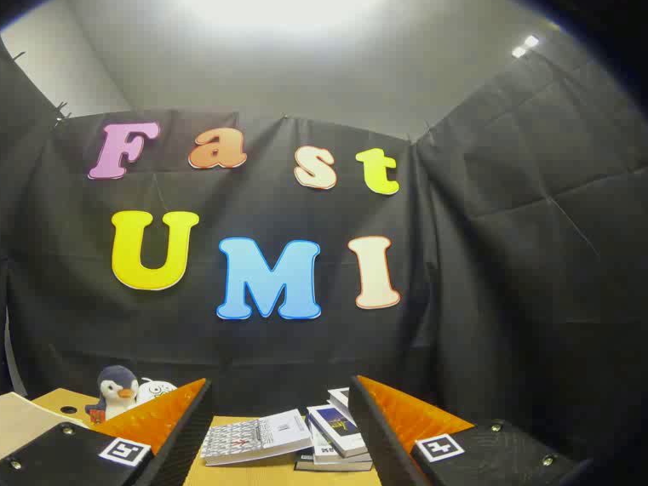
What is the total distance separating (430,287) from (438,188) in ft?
1.559

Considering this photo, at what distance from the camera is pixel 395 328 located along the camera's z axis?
0.983 m

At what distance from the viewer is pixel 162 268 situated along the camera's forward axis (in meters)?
0.818

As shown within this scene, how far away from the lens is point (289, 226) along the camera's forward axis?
0.995 metres

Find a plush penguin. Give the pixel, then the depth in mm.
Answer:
[116, 391], 388 mm

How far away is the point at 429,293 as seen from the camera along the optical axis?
1.034 m

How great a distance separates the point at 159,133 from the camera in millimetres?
949

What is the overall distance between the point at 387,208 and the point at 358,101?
4.432 feet

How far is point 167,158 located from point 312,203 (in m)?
0.613

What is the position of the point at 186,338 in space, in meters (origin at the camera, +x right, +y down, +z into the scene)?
(-0.437, 0.347, 0.767)

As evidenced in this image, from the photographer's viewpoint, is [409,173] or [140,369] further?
[409,173]

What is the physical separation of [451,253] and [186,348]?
1016mm

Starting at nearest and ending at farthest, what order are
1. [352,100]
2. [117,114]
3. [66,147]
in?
[66,147]
[117,114]
[352,100]

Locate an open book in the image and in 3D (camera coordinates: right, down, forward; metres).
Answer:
[255,437], at (-0.123, 0.450, 0.420)

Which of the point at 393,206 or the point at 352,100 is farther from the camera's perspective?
the point at 352,100

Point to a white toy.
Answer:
[156,390]

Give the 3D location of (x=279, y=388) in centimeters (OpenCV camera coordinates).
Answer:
(-13.3, 55.1, 80.0)

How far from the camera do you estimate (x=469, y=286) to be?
2.890ft

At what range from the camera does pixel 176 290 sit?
80.9 centimetres

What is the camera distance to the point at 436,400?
2.731ft
